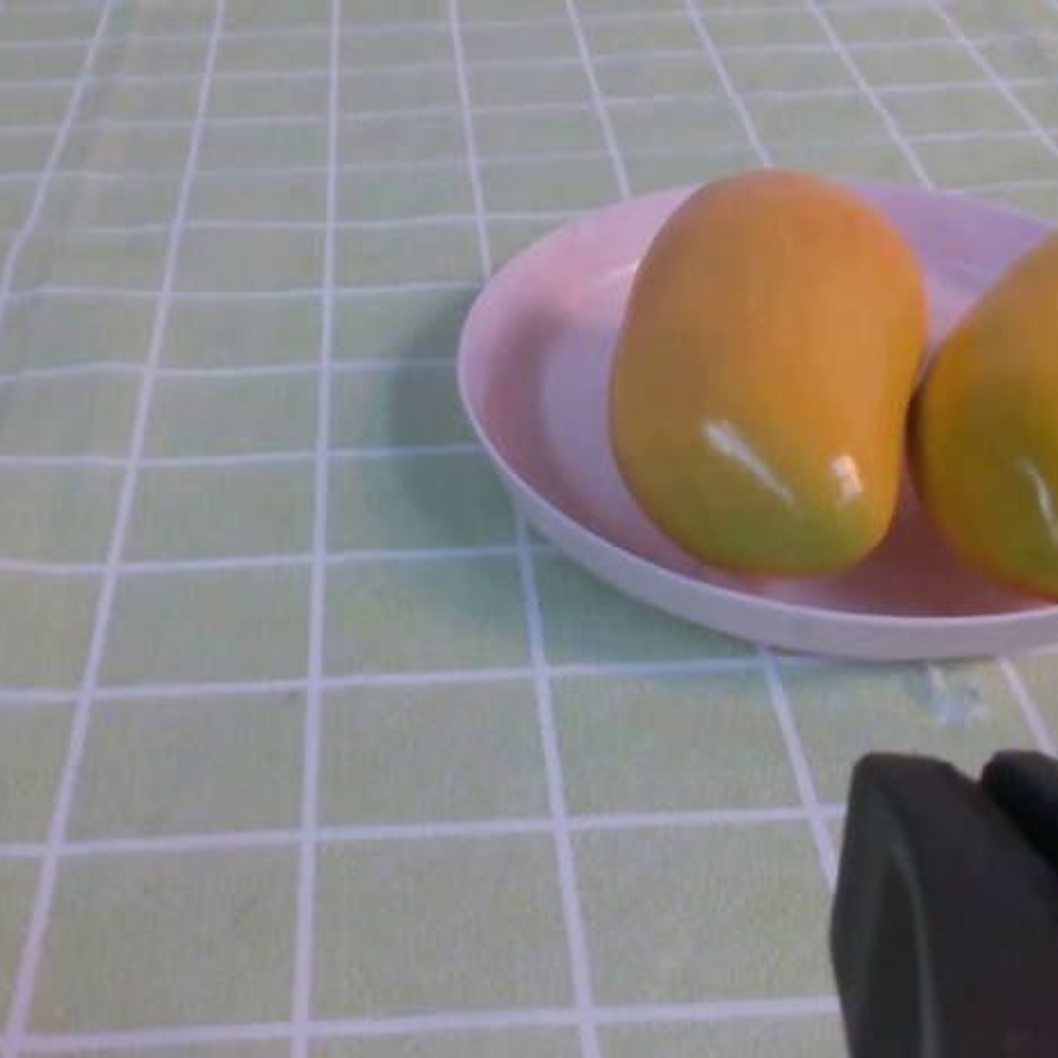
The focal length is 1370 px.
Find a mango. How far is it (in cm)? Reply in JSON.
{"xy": [771, 331], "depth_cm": 28.0}
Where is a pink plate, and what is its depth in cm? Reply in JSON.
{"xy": [539, 331], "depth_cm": 37.6}
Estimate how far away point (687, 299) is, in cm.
29.4
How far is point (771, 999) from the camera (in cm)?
23.2
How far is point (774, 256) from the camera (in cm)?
29.3
